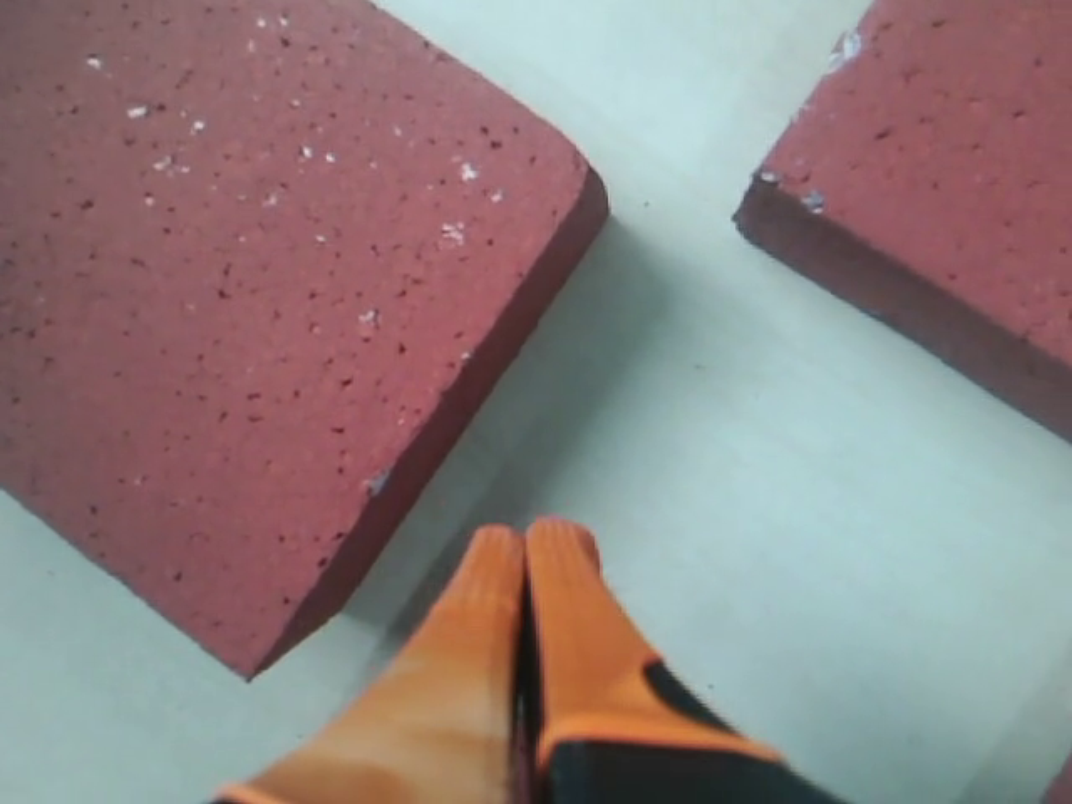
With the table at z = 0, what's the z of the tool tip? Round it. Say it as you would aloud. eight centimetres
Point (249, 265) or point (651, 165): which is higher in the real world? point (249, 265)
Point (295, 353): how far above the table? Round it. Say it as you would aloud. five centimetres
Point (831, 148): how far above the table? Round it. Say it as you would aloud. five centimetres
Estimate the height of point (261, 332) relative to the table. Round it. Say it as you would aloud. five centimetres
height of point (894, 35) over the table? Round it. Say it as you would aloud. five centimetres
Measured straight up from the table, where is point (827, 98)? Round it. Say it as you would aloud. five centimetres
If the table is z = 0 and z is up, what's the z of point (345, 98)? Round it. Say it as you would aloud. five centimetres
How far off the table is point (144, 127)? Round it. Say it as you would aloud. five centimetres
